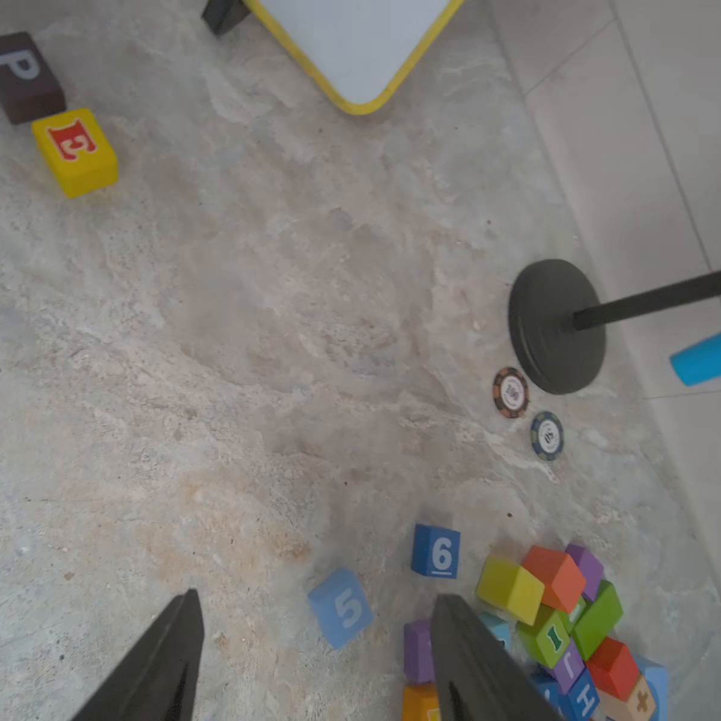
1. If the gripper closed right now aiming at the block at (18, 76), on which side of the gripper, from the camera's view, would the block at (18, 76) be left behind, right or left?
Left
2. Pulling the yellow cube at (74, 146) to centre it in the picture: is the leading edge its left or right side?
Right
